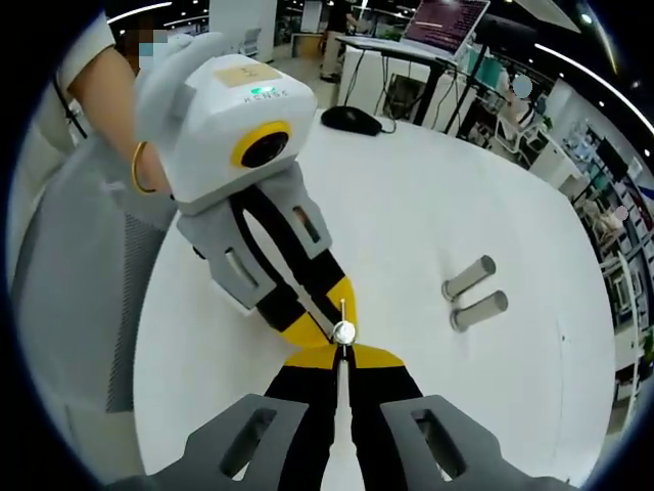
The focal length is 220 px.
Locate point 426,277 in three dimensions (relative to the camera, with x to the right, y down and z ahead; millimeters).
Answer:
(92, 29, 211)

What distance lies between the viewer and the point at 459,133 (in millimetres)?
1651

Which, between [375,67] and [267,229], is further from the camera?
[375,67]

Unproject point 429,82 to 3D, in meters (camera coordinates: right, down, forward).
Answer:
(0.303, -0.553, 0.508)

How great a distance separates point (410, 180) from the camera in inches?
11.46

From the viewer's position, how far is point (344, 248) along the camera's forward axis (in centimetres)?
21.7

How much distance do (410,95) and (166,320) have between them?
2544mm

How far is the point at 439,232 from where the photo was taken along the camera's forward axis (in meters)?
0.247

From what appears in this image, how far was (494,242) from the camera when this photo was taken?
256 mm

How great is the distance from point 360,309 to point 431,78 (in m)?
0.743

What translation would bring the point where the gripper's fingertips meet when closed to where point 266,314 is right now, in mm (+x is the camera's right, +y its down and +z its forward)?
(-44, -26, -14)

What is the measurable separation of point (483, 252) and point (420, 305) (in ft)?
0.442

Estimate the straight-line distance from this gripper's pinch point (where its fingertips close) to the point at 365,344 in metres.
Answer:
0.052

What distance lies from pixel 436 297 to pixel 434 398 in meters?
0.166

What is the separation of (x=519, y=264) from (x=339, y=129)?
1.219ft

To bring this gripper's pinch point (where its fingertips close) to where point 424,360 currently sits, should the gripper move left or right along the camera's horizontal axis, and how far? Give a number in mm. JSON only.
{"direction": "right", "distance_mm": 74}

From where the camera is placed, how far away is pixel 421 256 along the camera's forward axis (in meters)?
0.225

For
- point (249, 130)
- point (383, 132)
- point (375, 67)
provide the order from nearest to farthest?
point (249, 130)
point (383, 132)
point (375, 67)

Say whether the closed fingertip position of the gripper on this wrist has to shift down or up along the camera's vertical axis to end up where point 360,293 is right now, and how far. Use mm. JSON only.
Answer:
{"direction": "up", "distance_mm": 22}

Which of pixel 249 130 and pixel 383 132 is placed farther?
pixel 383 132

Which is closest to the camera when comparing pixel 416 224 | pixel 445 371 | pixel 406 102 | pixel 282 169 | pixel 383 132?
pixel 282 169

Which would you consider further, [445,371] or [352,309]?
[445,371]

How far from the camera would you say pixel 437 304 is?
19.7 centimetres

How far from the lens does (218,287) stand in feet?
0.336

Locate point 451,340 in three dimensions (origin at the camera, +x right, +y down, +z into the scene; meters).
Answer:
(0.111, 0.089, 0.179)

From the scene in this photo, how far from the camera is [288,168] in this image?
0.422 ft
